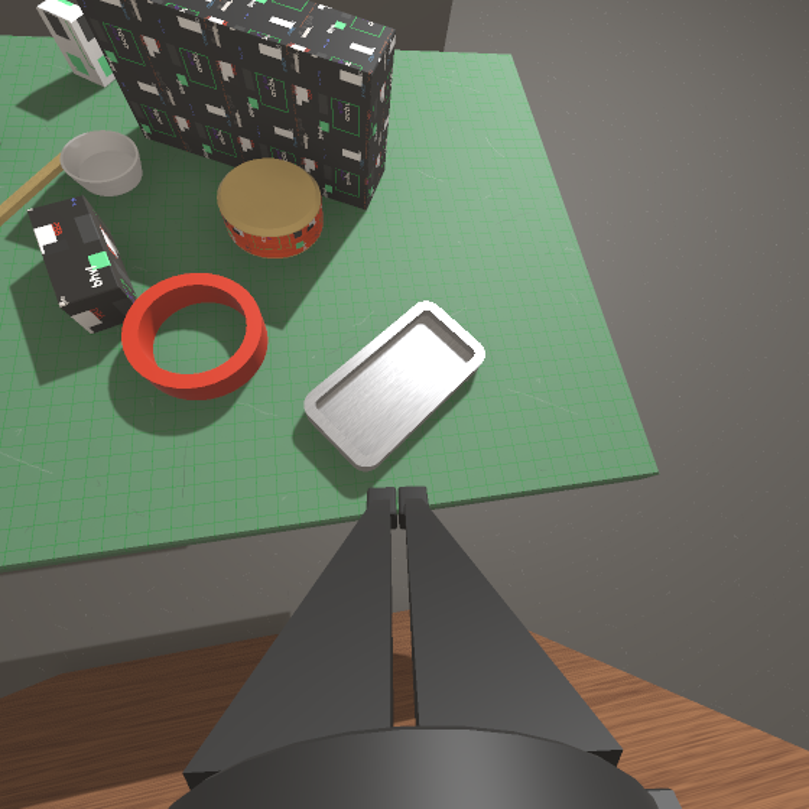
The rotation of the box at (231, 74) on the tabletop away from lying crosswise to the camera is 17 degrees.
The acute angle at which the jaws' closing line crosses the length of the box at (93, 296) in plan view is 64 degrees.
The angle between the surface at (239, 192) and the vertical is 90 degrees.
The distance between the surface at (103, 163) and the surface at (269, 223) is 182 mm.
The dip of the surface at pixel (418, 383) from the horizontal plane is 0 degrees.
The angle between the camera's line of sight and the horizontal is 69 degrees.
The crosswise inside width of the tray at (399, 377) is 57 mm.
